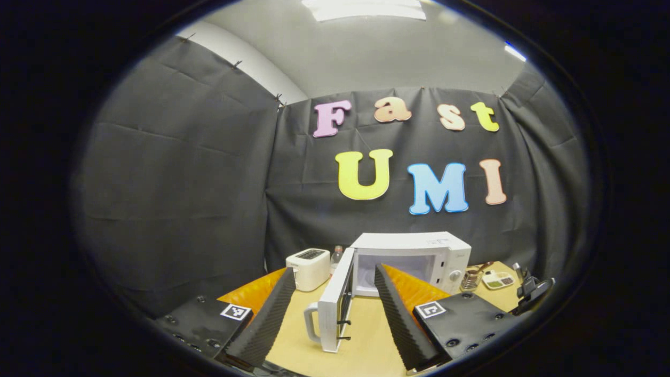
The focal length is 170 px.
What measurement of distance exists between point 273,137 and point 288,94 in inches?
57.21

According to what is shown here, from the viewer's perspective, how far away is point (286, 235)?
1.05m

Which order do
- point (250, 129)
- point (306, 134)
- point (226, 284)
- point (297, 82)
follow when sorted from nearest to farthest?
point (226, 284) < point (250, 129) < point (306, 134) < point (297, 82)

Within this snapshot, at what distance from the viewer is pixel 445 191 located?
82.9cm

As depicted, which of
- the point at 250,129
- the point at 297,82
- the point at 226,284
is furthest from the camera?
the point at 297,82

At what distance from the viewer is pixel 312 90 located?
2.51m

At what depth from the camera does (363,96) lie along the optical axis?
1.17m

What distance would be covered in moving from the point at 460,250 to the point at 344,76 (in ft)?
9.17

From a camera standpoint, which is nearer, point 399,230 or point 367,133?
point 399,230

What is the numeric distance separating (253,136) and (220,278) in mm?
1068

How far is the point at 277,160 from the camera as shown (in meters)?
1.18

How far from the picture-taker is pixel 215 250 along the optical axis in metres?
0.69

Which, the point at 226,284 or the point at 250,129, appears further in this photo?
the point at 250,129

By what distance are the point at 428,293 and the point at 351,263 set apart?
0.42m

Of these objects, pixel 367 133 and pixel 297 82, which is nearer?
pixel 367 133

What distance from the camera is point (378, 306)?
473 millimetres

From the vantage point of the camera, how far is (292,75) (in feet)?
6.97

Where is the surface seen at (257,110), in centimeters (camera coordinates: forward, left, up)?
(109.4, 59.9, 69.2)

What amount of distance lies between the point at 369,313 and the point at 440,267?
0.31m

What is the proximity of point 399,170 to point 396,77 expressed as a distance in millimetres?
2090

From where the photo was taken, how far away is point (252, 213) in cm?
99.0

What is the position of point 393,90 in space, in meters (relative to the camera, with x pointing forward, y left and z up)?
(1.088, -0.466, 0.880)

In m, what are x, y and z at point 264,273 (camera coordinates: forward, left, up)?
(0.988, 0.493, -0.674)
